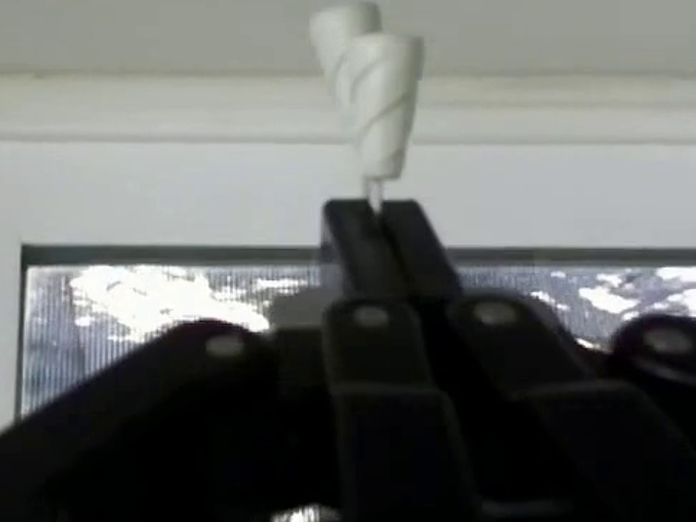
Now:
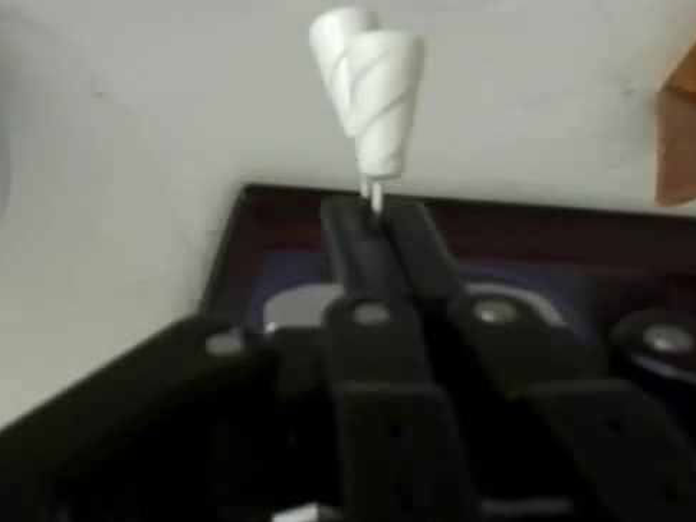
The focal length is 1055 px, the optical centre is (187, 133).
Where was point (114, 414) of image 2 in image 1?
on the gripper
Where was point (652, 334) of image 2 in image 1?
on the gripper
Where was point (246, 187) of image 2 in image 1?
out of view
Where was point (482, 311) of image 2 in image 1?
on the gripper
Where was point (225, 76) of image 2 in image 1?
out of view
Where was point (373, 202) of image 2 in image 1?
on the gripper
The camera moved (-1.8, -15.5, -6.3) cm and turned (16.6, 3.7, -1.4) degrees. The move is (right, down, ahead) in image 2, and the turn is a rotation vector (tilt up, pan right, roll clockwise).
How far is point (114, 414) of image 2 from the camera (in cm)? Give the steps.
Same point in image 1: it moves with the camera, so can't triangulate
Estimated depth ≈ 10.7 cm
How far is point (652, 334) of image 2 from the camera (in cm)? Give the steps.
Same point in image 1: it moves with the camera, so can't triangulate
Estimated depth ≈ 12.2 cm
